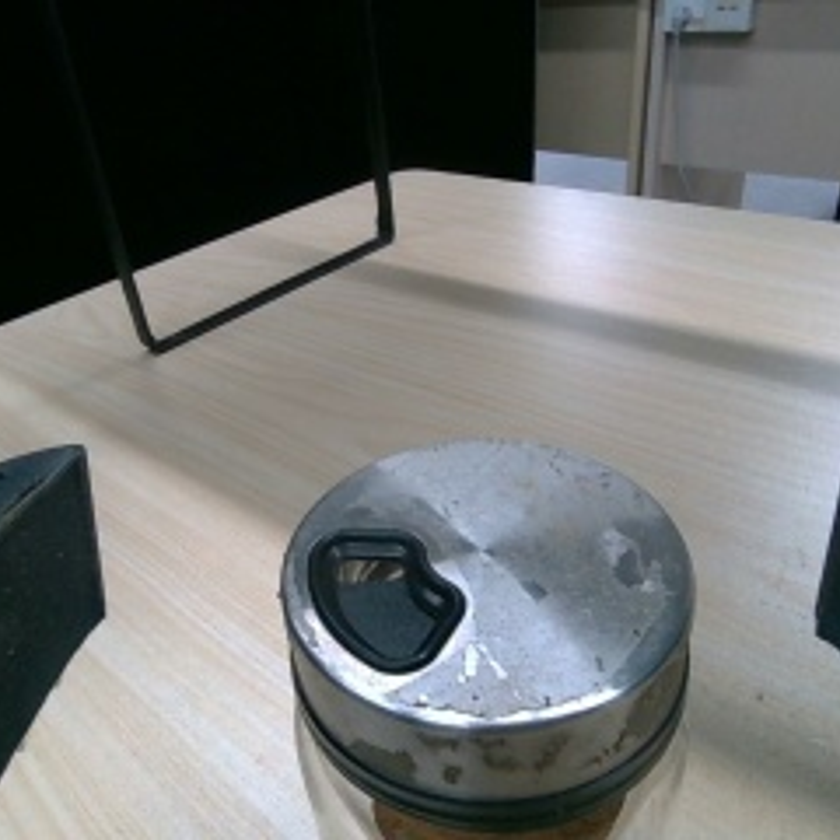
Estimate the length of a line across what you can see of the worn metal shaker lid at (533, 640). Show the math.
True size: about 4.8 cm
Opposite edges: (288, 640), (687, 640)
Size in pixels = 687 - 288 = 399 px
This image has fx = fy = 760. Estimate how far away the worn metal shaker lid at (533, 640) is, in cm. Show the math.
Distance from the camera = focal length * true size / size in pixels = 760 * 4.8 / 399 = 9.1 cm
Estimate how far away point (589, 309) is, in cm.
41.2
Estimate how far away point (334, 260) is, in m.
0.51
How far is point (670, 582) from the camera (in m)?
0.10
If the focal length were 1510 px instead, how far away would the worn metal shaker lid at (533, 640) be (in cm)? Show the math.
Distance from the camera = focal length * true size / size in pixels = 1510 * 4.8 / 399 = 18.2 cm
